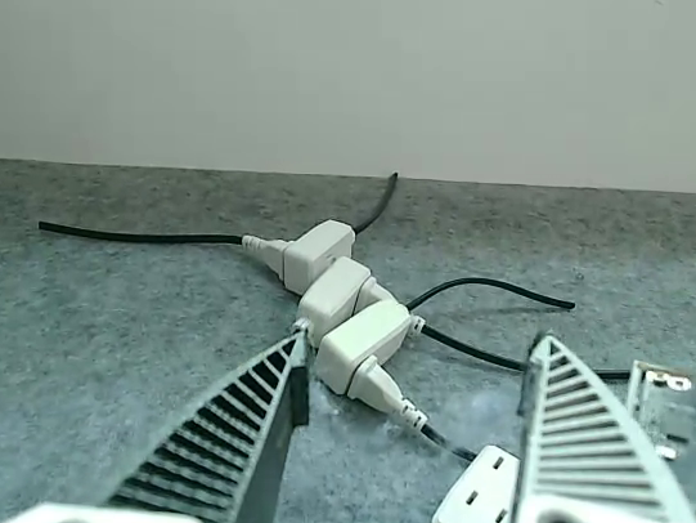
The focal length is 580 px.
* **camera-to-surface at (376,420) distance:** 27.1cm
* **the surface at (664,263) distance from lens:** 42.3cm
* **the surface at (17,160) depth from viewpoint:** 43.2cm
* **distance camera to the surface at (398,157):** 47.6cm
* **nearest pick (the surface at (147,352), the surface at (502,26)):** the surface at (147,352)
* **the surface at (333,107) depth estimate:** 44.6cm
